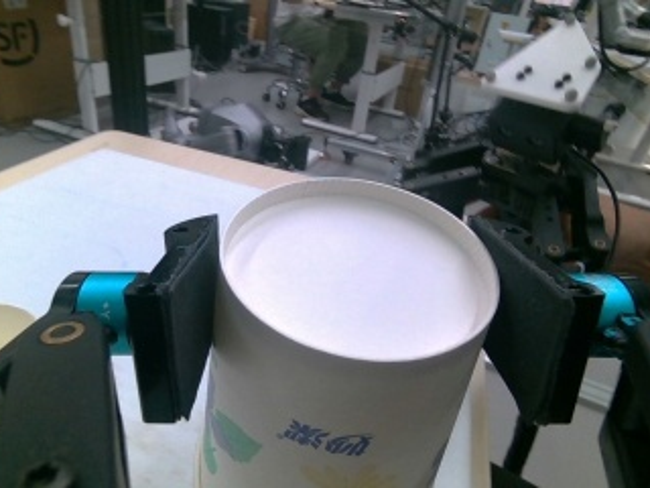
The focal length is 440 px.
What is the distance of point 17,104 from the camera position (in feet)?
7.04

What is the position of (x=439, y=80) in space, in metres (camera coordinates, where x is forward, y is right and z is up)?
(1.737, 0.444, 0.637)

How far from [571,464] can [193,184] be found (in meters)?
0.95

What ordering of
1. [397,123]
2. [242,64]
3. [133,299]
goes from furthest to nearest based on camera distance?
[242,64] > [397,123] > [133,299]

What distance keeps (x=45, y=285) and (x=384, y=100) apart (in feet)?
10.55

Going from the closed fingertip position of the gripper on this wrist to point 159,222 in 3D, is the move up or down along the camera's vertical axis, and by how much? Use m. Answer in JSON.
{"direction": "up", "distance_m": 0.030}

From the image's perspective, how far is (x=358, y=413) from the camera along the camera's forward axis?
77mm

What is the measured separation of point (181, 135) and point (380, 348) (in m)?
2.24

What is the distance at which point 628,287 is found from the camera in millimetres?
83

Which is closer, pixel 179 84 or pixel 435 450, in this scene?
pixel 435 450

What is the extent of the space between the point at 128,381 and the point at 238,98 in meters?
3.08

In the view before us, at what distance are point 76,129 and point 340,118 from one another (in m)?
1.62

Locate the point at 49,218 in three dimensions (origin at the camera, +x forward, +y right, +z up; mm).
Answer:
(431, -279, 26)

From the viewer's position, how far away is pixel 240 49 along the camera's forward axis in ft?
12.73

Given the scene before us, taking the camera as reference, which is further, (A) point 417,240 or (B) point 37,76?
(B) point 37,76

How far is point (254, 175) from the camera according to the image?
60.9cm

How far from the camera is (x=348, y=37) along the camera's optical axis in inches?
112.87

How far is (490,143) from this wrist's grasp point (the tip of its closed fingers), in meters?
0.20

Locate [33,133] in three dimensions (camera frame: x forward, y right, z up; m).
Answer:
(2.155, -1.484, 0.563)

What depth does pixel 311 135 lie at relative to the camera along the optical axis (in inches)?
105.01

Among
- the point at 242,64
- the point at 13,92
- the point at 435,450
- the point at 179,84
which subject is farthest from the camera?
the point at 242,64

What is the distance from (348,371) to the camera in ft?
0.24

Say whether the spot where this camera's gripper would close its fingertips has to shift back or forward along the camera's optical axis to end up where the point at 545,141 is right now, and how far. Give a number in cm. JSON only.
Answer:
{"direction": "forward", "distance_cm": 12.6}

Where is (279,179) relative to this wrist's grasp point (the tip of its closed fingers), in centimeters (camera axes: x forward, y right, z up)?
(50.0, -6.8, 9.7)

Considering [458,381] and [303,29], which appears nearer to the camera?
[458,381]

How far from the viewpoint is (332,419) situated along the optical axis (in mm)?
77

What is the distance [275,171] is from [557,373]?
0.59m
